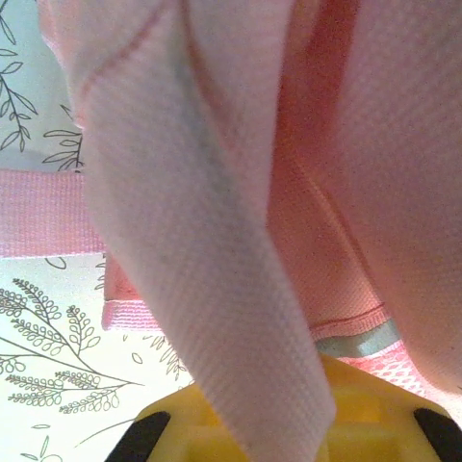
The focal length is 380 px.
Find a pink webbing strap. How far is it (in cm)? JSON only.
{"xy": [32, 214], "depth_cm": 11.9}
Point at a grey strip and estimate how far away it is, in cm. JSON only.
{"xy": [365, 344], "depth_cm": 11.6}
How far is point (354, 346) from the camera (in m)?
0.12
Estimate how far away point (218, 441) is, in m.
0.06
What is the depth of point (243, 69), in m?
0.08
